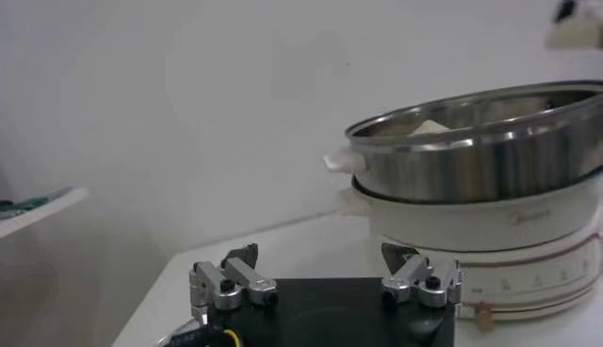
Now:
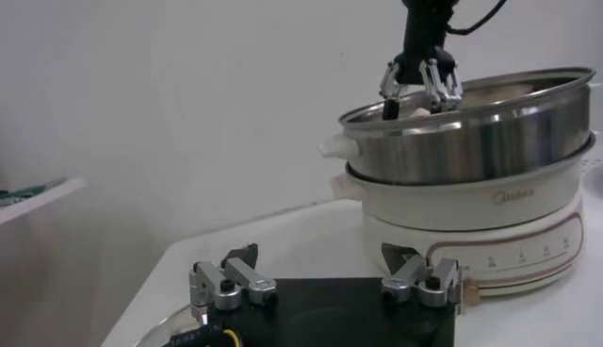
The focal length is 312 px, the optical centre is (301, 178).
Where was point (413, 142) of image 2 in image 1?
[422, 159]
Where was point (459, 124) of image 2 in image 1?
[471, 142]
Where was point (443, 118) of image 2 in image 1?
[454, 135]
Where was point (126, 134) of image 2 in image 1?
[131, 144]
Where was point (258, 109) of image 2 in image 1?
[263, 120]
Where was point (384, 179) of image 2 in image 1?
[392, 196]
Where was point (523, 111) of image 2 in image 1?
[539, 129]
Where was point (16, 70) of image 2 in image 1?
[23, 80]
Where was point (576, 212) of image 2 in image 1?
[595, 233]
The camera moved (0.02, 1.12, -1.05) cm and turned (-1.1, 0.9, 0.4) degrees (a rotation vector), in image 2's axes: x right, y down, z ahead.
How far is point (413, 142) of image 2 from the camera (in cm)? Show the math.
Match in image 1: (422, 159)
Lens distortion: small
With the camera's turn undone = (422, 159) rotated by (1.1, -0.9, -0.4) degrees = (416, 152)
Parallax in y = 152 - 142 = 10 px
Pixels from centre = 152 - 178 = -26 px
Depth = (focal length * move down - pixels from centre * move ahead) / parallax = (312 * 1.12 - (-26) * (-1.05)) / 10 = (349.44 - 27.3) / 10 = 322.14 / 10 = 32.2 cm
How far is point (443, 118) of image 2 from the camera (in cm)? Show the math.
Match in image 1: (454, 135)
Lens distortion: small
With the camera's turn undone = (454, 135) rotated by (1.1, -0.9, -0.4) degrees = (448, 128)
Parallax in y = 128 - 118 = 10 px
Pixels from centre = 128 - 178 = -50 px
Depth = (focal length * move down - pixels from centre * move ahead) / parallax = (312 * 1.12 - (-50) * (-1.05)) / 10 = (349.44 - 52.5) / 10 = 296.94 / 10 = 29.7 cm
